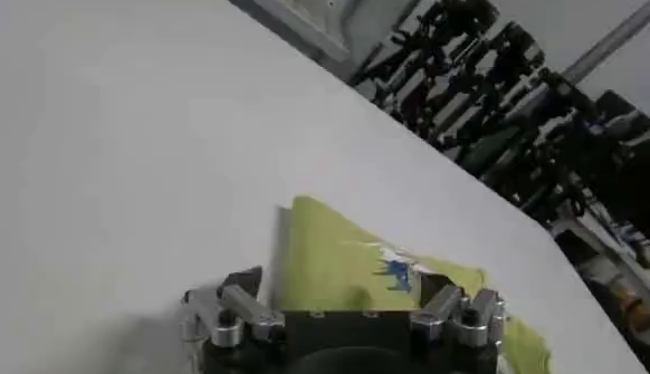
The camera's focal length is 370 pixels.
**Question:** What is the direct line distance between pixel column 66, row 198 and the shirt seen at column 331, row 251? I need it in centimetres. A rough figure will do. Digits only.
**Answer:** 16

**Question:** Give me the range from the camera to the shirt seen at column 331, row 251. I need it in centimetres. A rough figure will do. Digits only.
**Answer:** 26

**Question:** What's the depth of pixel column 21, row 150 in this frame? I need it in centimetres. A rough figure will do. Digits only.
**Answer:** 18

